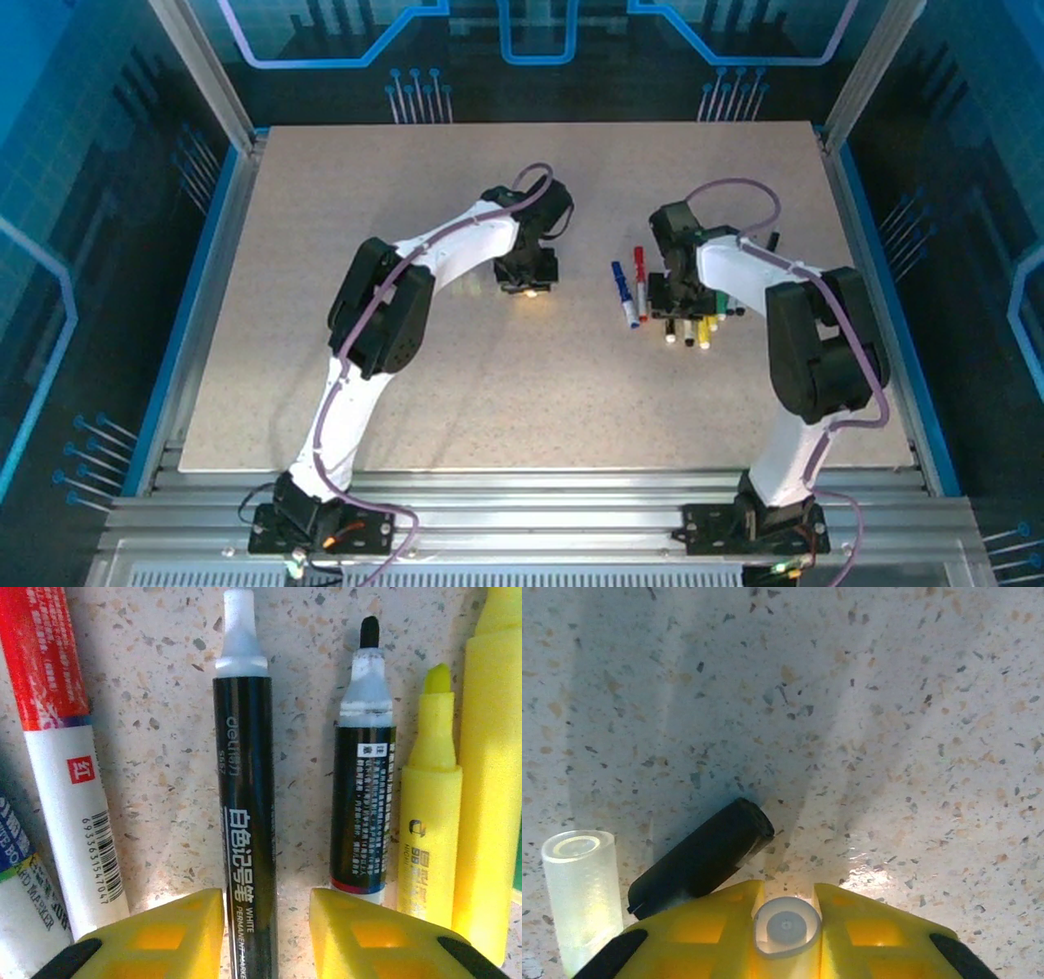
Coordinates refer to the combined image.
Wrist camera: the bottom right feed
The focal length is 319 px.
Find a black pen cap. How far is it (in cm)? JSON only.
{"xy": [706, 856], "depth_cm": 7.4}
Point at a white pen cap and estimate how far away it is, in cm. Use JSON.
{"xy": [787, 929], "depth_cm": 7.7}
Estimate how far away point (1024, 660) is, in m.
0.08
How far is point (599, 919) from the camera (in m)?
0.08
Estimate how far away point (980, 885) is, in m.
0.10
